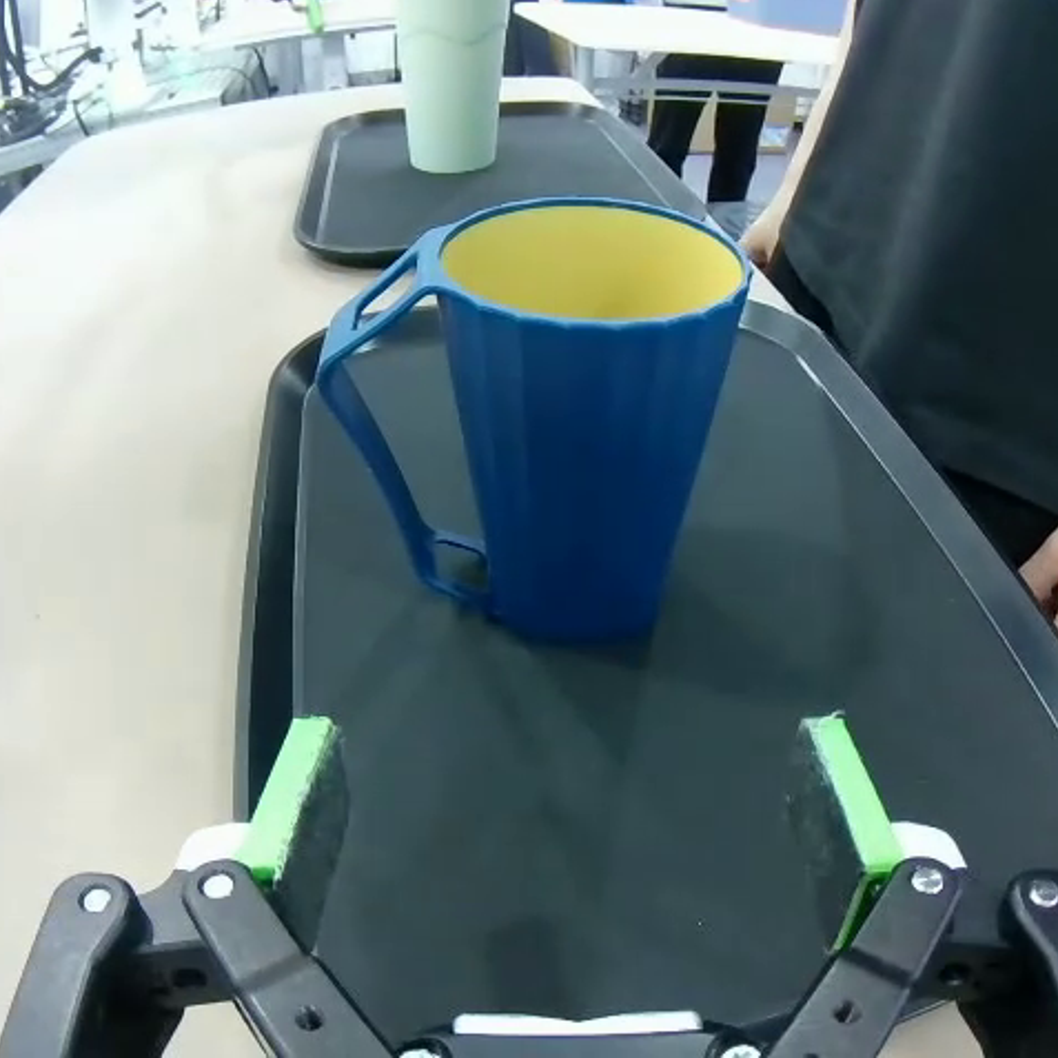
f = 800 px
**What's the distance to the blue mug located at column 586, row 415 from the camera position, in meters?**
0.183 meters

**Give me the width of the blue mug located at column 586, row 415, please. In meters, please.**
0.102 meters

